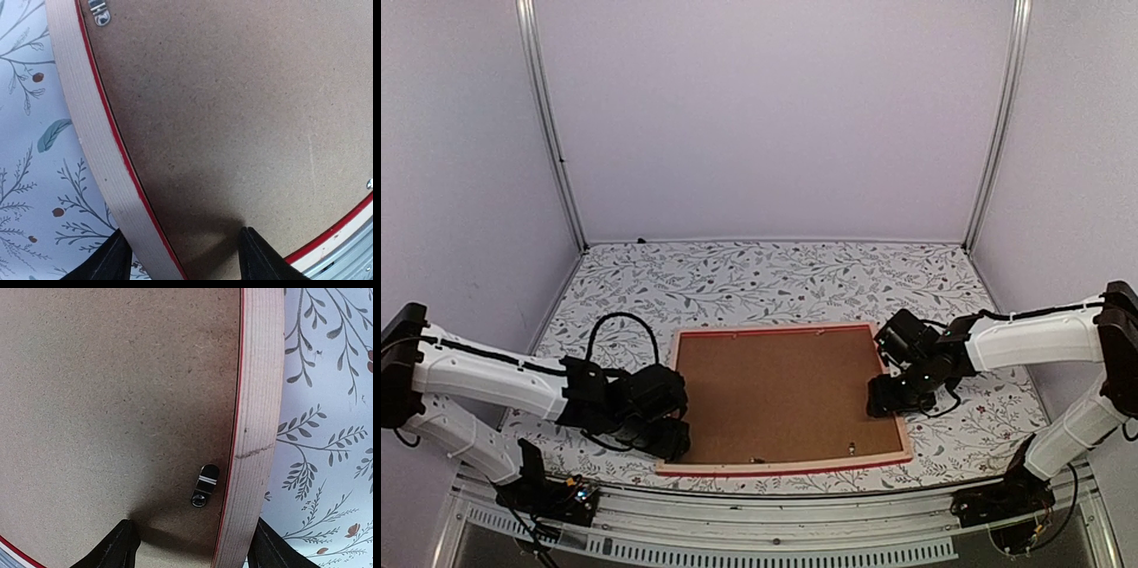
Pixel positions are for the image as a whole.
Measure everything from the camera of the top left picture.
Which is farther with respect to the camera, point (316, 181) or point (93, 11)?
point (316, 181)

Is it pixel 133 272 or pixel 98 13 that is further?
pixel 133 272

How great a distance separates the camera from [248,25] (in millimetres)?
87

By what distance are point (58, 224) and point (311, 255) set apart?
6.83 inches

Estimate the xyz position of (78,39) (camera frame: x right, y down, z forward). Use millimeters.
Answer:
(-45, -41, 69)

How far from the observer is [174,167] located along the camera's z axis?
0.09m

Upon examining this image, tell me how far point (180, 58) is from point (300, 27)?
0.07 meters

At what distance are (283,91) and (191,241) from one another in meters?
0.09

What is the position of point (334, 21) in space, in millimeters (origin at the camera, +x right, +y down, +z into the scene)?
(98, -76, 89)

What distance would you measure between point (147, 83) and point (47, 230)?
107mm

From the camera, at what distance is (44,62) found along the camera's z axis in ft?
0.28

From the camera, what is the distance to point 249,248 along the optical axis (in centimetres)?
7.9

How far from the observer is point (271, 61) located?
0.09 m

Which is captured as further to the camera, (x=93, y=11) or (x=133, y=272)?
(x=133, y=272)

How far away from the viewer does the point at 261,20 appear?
8.7 centimetres

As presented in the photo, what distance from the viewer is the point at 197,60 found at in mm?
87

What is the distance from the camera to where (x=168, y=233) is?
3.75 inches
